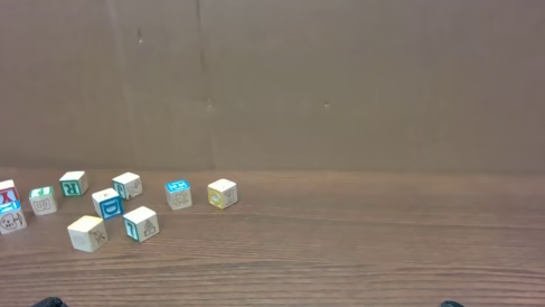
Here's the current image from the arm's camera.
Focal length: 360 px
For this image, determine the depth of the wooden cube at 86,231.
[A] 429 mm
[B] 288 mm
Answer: A
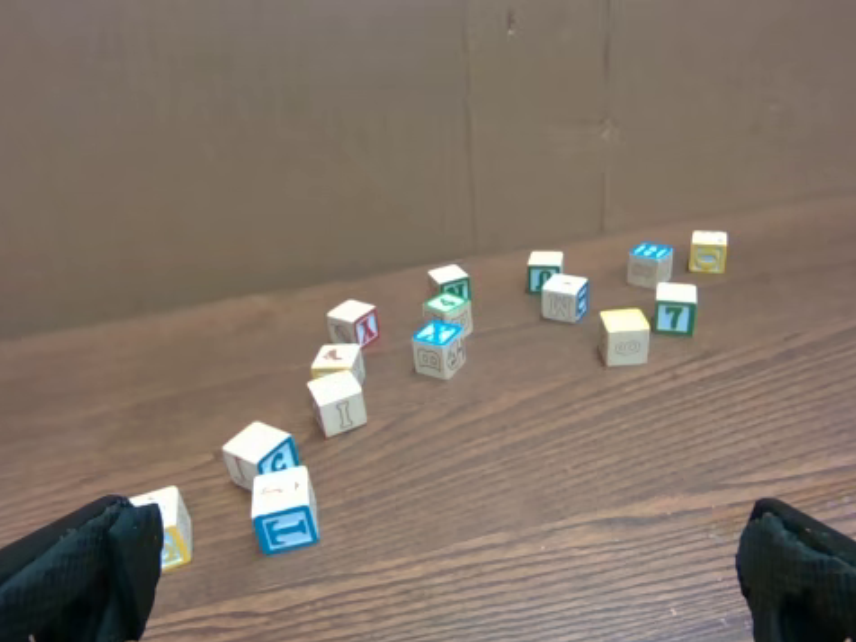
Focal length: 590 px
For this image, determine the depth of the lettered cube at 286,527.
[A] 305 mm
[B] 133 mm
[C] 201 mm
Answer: A
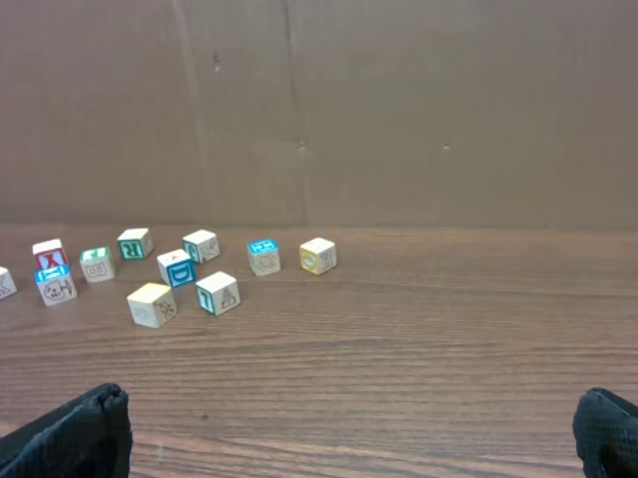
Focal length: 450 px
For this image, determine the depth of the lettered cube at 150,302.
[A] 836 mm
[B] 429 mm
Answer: B
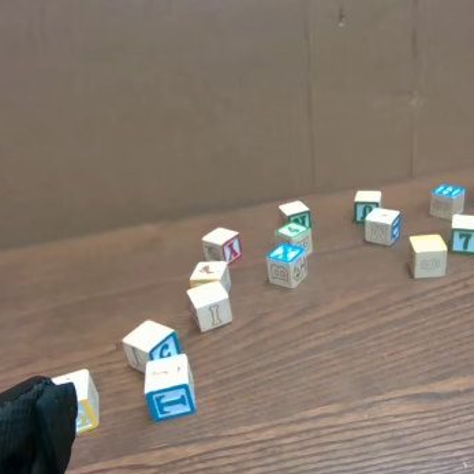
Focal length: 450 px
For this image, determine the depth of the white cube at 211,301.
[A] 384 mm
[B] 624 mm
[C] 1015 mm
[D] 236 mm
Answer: A
